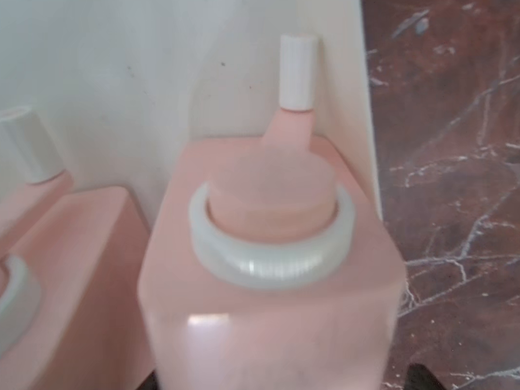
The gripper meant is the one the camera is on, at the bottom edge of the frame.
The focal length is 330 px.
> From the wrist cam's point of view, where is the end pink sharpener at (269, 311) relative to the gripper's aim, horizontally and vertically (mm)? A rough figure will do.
left 4 / up 45
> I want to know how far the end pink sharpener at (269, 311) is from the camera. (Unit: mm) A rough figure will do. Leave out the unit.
58
